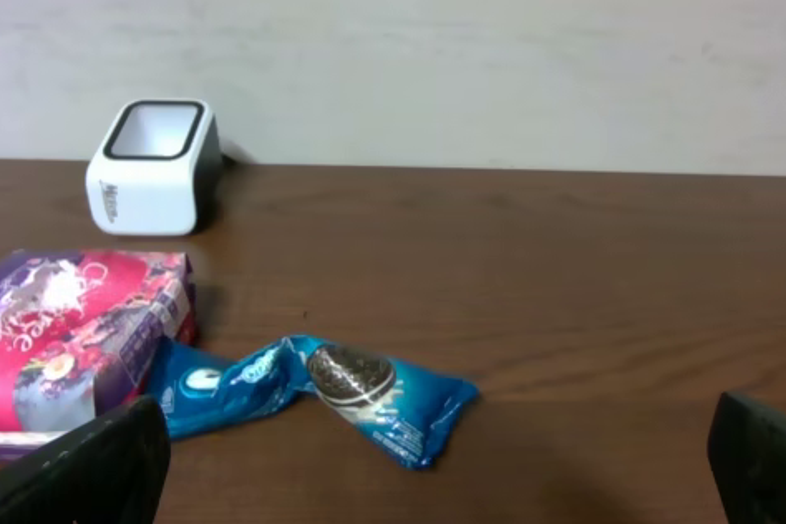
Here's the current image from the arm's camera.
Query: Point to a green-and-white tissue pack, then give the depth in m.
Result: I can't tell, because I don't see any green-and-white tissue pack.
